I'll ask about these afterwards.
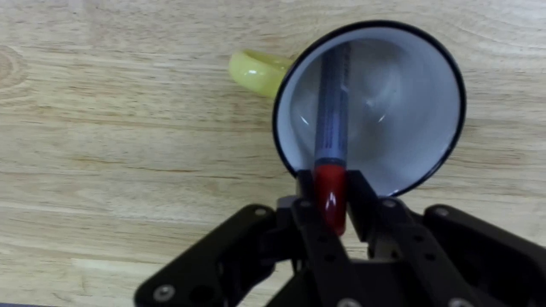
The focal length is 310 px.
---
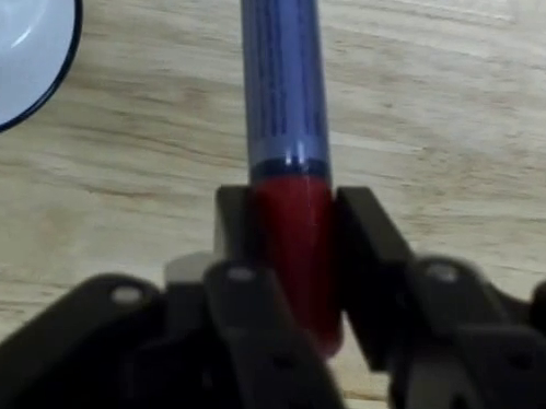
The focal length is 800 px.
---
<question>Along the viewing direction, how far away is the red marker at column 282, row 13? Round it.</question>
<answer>7 inches</answer>
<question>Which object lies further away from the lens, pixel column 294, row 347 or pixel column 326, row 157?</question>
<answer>Pixel column 326, row 157</answer>
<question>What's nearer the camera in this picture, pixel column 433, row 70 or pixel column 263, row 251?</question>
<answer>Pixel column 263, row 251</answer>
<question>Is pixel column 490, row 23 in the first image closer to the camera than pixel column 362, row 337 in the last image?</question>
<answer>No</answer>
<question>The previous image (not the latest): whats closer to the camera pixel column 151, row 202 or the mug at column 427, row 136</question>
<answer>The mug at column 427, row 136</answer>
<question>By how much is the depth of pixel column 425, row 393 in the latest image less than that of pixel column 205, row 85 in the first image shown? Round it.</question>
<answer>5 inches</answer>
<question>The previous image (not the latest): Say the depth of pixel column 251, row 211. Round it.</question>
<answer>5 inches</answer>
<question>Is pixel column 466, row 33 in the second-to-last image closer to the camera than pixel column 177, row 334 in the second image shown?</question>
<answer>No</answer>
